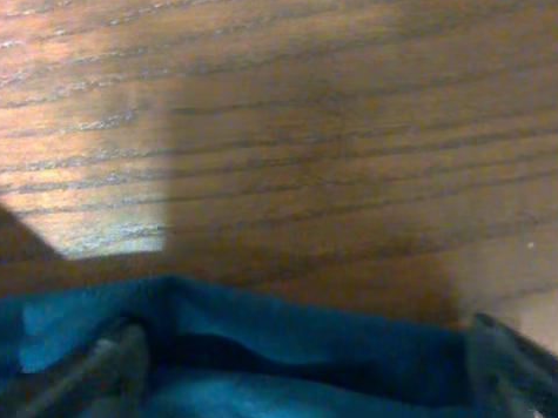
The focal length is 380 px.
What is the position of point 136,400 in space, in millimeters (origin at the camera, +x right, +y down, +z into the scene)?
(-33, 44, 90)

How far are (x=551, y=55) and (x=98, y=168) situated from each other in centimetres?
11.5

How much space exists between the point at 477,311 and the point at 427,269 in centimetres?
1.9

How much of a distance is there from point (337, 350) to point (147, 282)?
0.050m

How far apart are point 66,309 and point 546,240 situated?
0.123 meters

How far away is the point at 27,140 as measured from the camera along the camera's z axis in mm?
100

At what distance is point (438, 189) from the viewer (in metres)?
0.094

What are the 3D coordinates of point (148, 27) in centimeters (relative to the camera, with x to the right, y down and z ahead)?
(-3.1, -4.3, 9.3)

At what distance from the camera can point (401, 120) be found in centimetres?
9.2

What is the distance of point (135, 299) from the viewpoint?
0.310 ft

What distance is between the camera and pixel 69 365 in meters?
0.071

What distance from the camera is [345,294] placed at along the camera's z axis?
0.101 metres

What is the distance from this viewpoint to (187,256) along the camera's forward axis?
0.102 metres

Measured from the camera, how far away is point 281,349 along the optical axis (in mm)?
94

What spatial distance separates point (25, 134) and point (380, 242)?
94 millimetres

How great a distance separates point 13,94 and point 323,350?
0.099 m

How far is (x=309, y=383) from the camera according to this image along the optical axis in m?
0.094

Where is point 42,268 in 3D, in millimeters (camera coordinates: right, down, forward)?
(-63, 16, 105)
